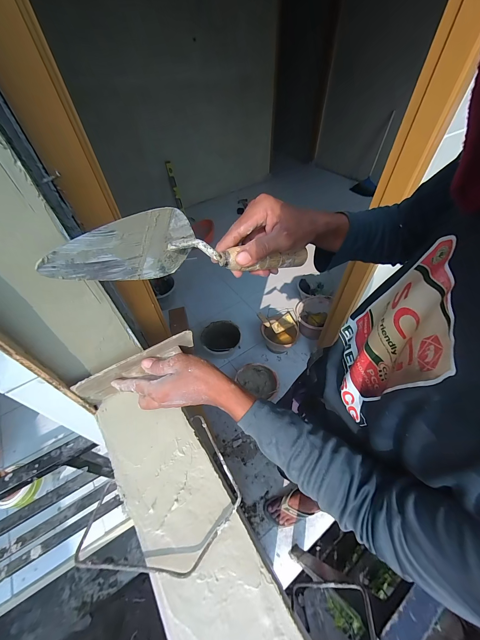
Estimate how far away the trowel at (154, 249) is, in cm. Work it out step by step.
Endpoints: (37, 272), (307, 251)
Physical size ≈ 32.9 cm
Apparent size = √((307 − 37)² + (272 − 251)²) = 271 px
Focal length ≈ 240 px
Depth = focal length × physical size / apparent size = 240 × 32.9 / 271 = 29.1 cm
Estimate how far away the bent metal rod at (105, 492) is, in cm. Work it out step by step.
Endpoints: (76, 567), (222, 454)
Physical size ≈ 23.9 cm
Apparent size = √((222 − 76)² + (567 − 454)²) = 185 px
Depth = focal length × physical size / apparent size = 240 × 23.9 / 185 = 31.0 cm
